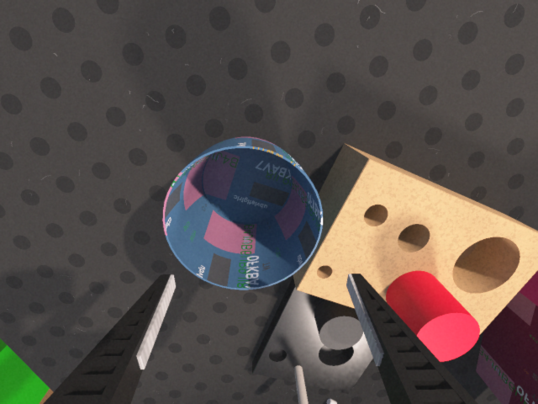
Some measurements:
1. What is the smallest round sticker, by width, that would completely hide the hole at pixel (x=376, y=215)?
0.016m
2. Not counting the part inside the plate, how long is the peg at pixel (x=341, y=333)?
0.023m
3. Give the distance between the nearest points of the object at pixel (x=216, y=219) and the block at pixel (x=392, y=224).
0.017m
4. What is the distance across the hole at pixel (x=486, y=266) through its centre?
0.049m
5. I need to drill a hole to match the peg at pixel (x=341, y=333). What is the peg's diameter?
0.038m
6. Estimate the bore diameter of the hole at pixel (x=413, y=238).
0.022m
